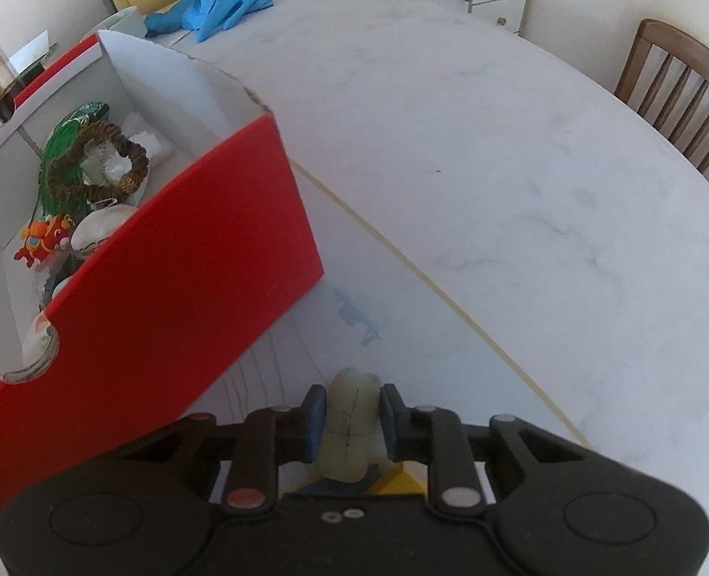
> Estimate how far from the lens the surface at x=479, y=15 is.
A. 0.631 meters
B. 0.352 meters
A.
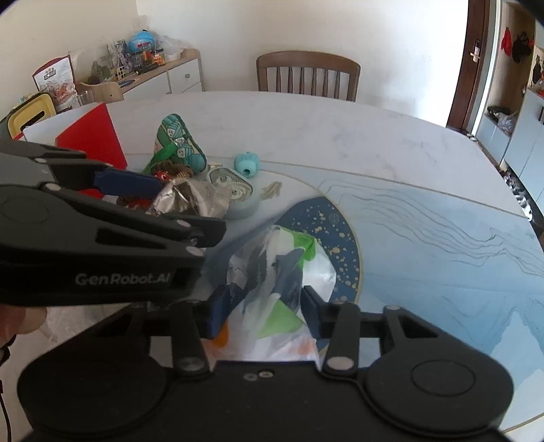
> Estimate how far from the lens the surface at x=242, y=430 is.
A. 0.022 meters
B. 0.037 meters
B.
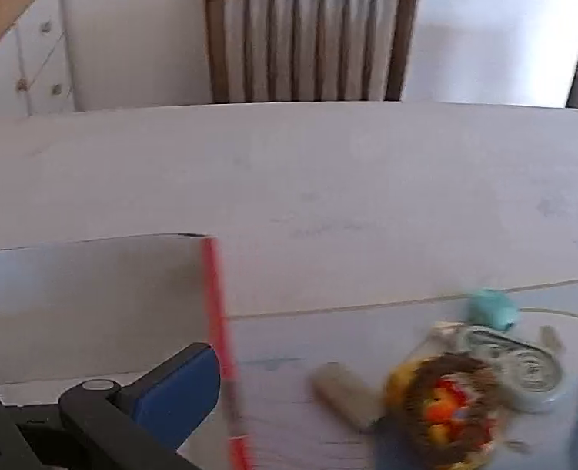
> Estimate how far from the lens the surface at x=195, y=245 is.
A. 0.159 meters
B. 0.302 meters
B.
